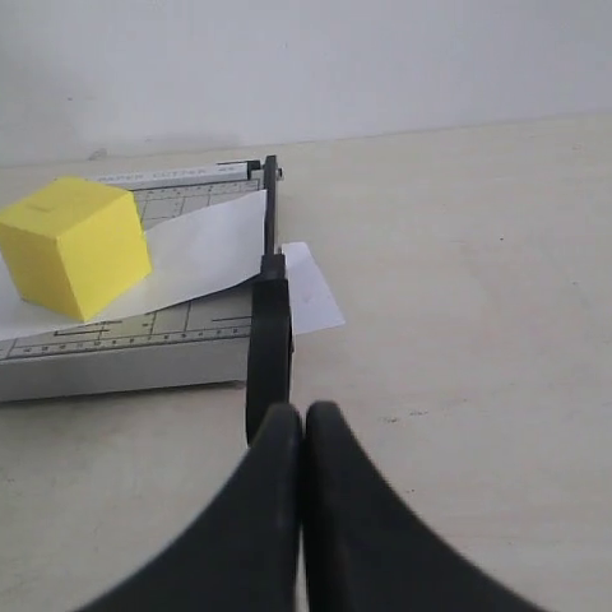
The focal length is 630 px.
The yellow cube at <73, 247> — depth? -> ~36.4 centimetres
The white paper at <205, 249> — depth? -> ~43.6 centimetres
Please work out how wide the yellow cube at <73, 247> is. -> ~8.8 centimetres
